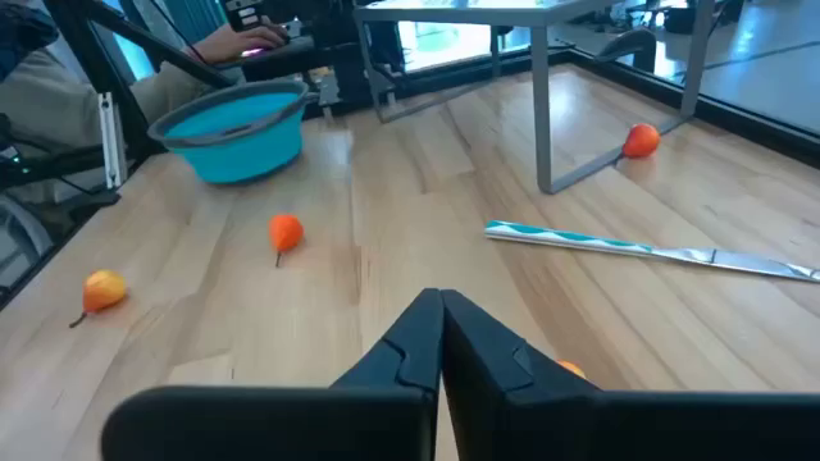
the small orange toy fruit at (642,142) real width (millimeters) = 29
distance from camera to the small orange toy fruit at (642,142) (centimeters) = 39.3
